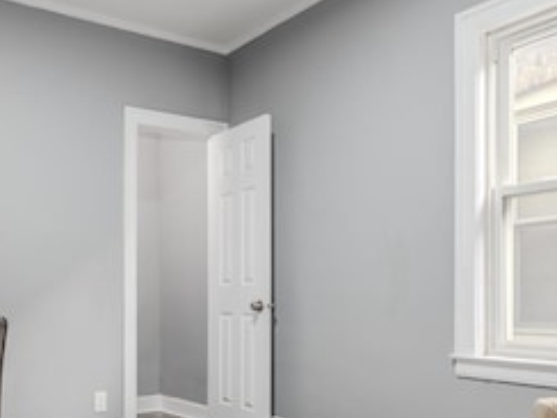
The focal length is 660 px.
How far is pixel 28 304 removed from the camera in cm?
360

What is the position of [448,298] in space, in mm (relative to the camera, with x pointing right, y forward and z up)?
(782, 3245, -435)

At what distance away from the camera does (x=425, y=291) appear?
335 cm

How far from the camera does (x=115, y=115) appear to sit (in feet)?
13.5

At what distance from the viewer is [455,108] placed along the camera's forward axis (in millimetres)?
3312

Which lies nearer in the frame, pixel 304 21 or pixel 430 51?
pixel 430 51

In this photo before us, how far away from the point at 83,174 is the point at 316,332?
1684mm

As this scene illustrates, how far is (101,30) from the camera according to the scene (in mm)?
4163

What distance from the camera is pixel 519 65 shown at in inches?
129

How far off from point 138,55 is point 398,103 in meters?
1.73

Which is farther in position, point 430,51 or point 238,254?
point 238,254

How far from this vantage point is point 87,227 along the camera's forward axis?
3906 millimetres

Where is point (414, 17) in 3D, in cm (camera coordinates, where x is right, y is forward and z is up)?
(64, 357, 92)

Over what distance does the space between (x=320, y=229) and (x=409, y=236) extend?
0.64 metres

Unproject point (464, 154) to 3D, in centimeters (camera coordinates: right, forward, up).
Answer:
(82, 325, 23)

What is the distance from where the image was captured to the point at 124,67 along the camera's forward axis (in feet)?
13.9

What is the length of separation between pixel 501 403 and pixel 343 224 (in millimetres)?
1285

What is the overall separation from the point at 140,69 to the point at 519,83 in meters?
2.24

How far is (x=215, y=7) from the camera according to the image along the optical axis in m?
4.17

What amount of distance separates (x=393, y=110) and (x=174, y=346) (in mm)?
2640

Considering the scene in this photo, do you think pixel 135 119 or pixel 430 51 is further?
pixel 135 119
